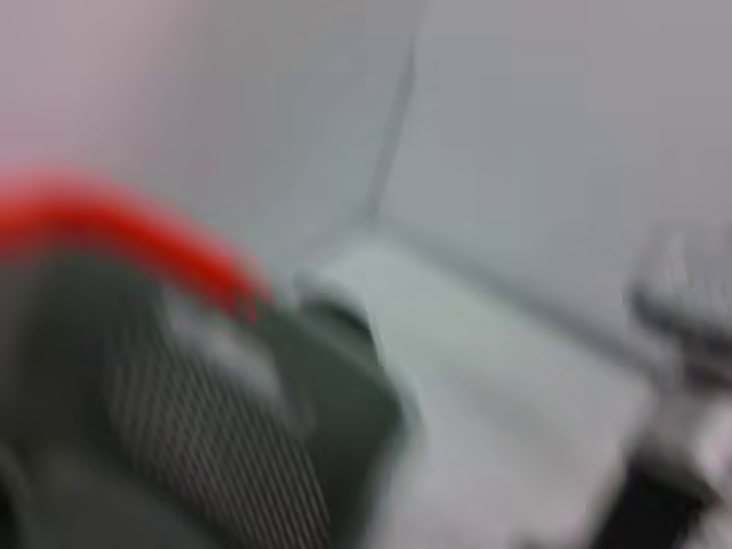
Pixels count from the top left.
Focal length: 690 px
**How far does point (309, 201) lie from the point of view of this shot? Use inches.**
Close to 29.6 inches.

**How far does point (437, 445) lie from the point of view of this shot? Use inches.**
Close to 23.1 inches.

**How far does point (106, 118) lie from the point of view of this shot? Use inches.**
Close to 17.6 inches.

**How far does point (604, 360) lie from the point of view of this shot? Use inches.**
Close to 30.4 inches.

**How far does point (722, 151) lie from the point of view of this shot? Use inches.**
Close to 27.3 inches.

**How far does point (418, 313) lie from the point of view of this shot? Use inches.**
Close to 28.9 inches.

